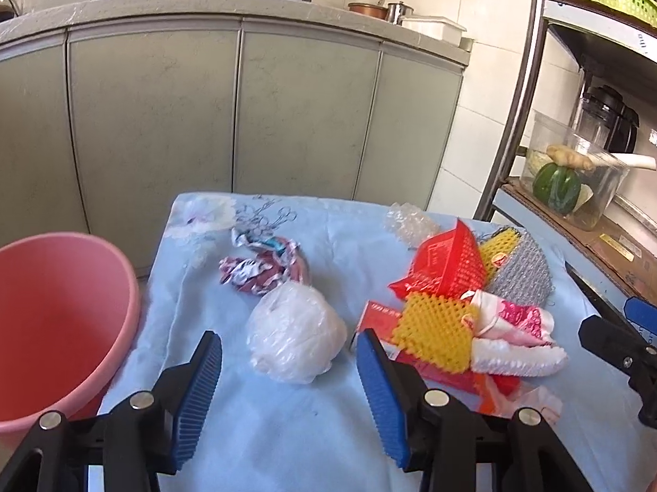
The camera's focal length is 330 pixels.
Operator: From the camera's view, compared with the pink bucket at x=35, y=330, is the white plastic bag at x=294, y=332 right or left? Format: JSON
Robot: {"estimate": "right"}
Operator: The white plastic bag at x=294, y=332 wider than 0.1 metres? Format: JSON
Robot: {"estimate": false}
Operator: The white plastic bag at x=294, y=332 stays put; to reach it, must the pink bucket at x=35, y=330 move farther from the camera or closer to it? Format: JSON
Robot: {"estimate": "closer"}
